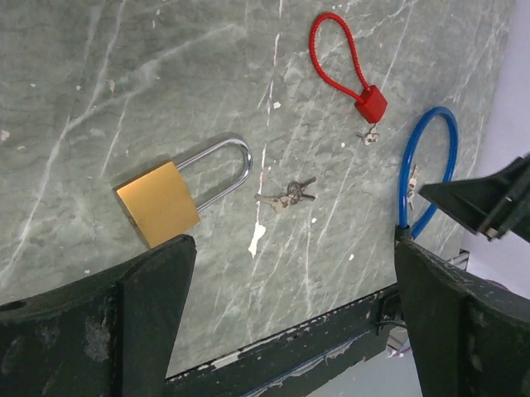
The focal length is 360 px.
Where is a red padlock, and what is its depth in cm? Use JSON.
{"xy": [371, 105], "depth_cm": 41.2}
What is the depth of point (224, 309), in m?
0.354
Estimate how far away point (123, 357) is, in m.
0.092
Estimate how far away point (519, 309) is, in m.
0.075
